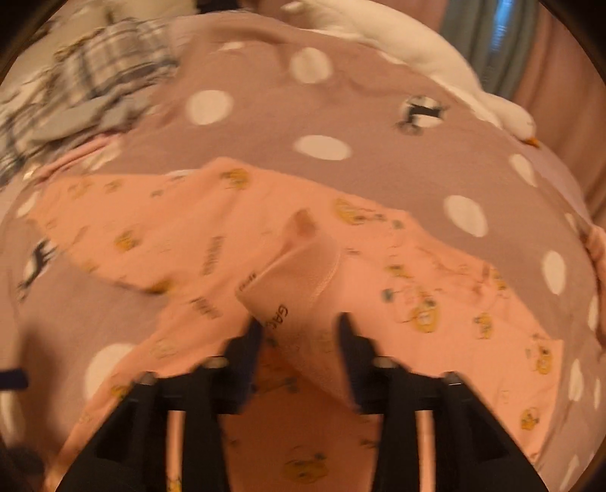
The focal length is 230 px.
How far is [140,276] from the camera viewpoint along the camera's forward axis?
155mm

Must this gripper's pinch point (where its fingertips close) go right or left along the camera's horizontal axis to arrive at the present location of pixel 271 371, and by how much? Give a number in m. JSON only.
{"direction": "left", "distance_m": 0.019}

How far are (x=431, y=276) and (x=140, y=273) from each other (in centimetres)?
24.7

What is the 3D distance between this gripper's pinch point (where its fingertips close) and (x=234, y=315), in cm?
4.7

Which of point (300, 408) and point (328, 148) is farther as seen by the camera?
point (328, 148)

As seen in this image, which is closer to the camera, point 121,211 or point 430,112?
point 121,211

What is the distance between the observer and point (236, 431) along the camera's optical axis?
10.5cm

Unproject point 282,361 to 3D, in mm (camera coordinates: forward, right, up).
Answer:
(130, -12, -60)

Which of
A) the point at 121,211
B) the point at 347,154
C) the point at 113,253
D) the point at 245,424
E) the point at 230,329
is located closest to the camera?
the point at 245,424

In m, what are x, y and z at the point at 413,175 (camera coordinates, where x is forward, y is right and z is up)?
(0.272, 0.147, 0.113)

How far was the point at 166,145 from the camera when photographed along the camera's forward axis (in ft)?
0.84

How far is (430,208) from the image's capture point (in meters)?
0.25

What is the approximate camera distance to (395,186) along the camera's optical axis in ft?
0.84

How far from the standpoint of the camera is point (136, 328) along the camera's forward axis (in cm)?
13.3

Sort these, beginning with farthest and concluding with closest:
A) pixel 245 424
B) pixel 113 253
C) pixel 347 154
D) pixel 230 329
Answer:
pixel 347 154
pixel 113 253
pixel 230 329
pixel 245 424

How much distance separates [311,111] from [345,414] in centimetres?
38.2

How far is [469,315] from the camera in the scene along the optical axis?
0.534 ft

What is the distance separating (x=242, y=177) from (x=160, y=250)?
103 millimetres

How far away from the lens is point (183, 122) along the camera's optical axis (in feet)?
0.93

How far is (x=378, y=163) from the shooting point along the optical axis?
0.28 meters

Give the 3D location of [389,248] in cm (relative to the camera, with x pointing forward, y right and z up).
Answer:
(20.1, 7.9, 1.0)

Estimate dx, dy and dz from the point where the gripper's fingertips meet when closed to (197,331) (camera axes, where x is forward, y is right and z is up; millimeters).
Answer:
(6, -68, -9)

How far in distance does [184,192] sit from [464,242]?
12.11 inches

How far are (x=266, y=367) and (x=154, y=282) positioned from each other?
10.7cm

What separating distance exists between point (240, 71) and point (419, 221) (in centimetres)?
37.7

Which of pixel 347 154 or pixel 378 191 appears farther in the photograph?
pixel 347 154

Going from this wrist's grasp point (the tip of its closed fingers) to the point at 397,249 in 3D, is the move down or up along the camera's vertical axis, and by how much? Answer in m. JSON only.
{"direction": "up", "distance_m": 0.046}
